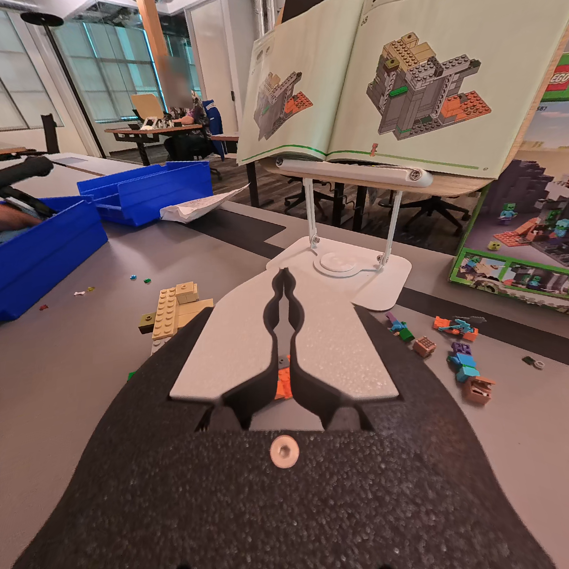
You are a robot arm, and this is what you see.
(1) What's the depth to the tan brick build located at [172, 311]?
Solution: I'd estimate 21.1 centimetres.
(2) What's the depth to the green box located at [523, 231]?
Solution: I'd estimate 30.4 centimetres.
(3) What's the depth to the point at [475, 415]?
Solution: I'd estimate 22.1 centimetres.
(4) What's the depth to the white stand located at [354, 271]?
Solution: I'd estimate 40.4 centimetres.
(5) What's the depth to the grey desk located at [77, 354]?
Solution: I'd estimate 30.1 centimetres.
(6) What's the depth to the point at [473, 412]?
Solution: I'd estimate 22.4 centimetres.
